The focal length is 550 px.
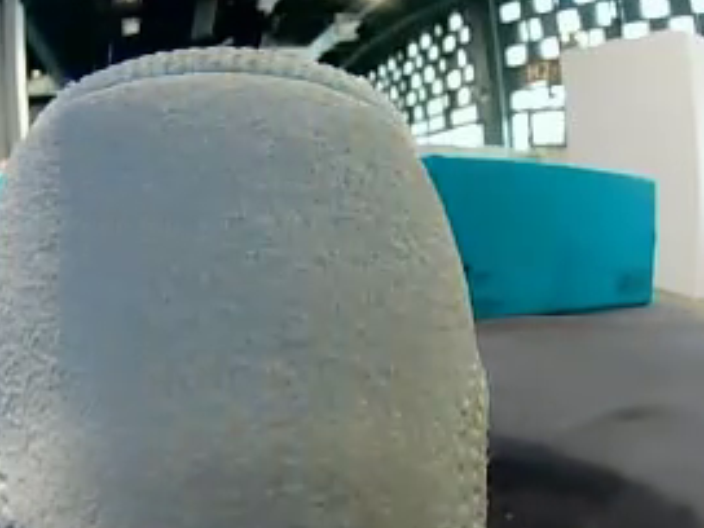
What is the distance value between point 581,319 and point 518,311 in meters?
0.061

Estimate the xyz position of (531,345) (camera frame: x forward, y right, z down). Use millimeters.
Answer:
(383, 133, 53)

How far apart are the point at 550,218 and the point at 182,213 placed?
464 millimetres

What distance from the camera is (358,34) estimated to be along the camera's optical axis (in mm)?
7119

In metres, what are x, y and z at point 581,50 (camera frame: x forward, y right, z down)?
(5.136, 2.439, -2.379)

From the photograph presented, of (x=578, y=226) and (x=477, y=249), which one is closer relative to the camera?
(x=477, y=249)

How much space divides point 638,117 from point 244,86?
5.596 m

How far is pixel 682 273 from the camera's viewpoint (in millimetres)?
4419

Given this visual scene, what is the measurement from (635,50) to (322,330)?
5.737 m

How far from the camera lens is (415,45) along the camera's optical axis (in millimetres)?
6896

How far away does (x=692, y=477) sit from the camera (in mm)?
192

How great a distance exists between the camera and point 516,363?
13.63 inches

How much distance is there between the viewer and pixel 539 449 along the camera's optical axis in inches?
8.83

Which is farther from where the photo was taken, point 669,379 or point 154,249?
point 669,379

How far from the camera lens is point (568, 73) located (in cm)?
534.7

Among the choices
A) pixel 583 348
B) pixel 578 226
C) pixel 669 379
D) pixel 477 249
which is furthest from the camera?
pixel 578 226

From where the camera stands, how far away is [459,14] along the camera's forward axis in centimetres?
640.3

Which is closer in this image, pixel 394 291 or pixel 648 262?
pixel 394 291

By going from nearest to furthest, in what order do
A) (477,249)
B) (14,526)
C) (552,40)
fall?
(14,526) → (477,249) → (552,40)

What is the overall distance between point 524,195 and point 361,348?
43.5cm

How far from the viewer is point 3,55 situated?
15.708 feet

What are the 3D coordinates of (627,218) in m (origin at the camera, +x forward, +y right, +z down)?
(0.521, 0.287, -0.063)

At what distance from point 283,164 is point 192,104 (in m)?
0.013
